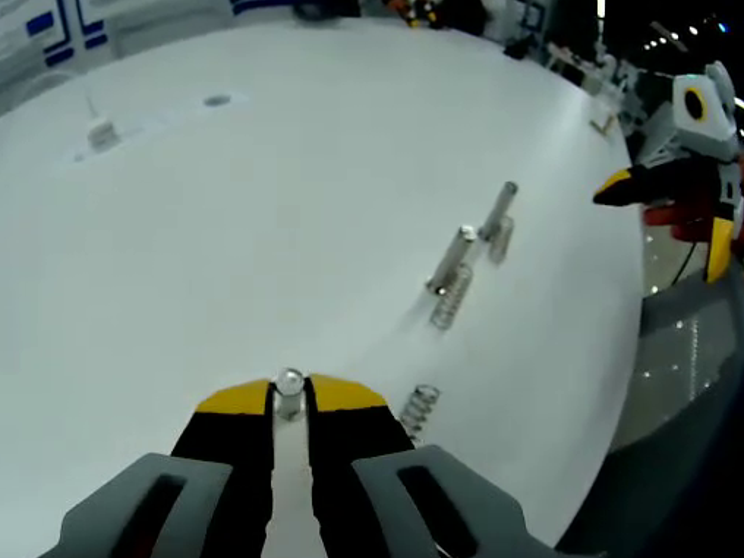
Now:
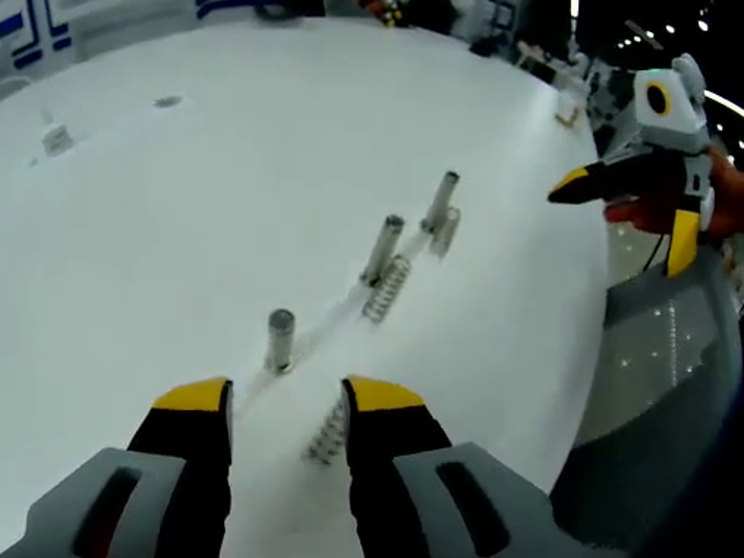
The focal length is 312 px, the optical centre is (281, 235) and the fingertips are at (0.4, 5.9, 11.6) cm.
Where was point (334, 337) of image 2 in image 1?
[403, 344]
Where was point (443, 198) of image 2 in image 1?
[501, 208]
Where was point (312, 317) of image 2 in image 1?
[381, 323]
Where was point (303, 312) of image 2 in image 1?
[371, 319]
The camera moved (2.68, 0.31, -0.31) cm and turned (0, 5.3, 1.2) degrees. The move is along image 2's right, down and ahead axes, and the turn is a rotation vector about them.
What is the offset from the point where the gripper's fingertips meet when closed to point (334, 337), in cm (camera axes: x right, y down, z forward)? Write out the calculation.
In image 1: (403, 344)
Lens distortion: too large to triangulate
Depth by eye ~ 18.2 cm
Right of the camera ~ 3.3 cm
Down from the camera ~ 6.3 cm
From the fingertips = (right, down, depth) - fingertips = (3.3, 6.3, 18.2) - (0.4, 5.9, 11.6) = (2.9, 0.4, 6.6) cm
Between the fingers? no
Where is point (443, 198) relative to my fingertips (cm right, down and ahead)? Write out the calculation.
In image 1: (501, 208)
Lens distortion: too large to triangulate
Depth by eye ~ 21.9 cm
Right of the camera ~ 12.6 cm
Down from the camera ~ -2.9 cm
From the fingertips = (right, down, depth) - fingertips = (12.6, -2.9, 21.9) - (0.4, 5.9, 11.6) = (12.2, -8.8, 10.3) cm
Between the fingers? no
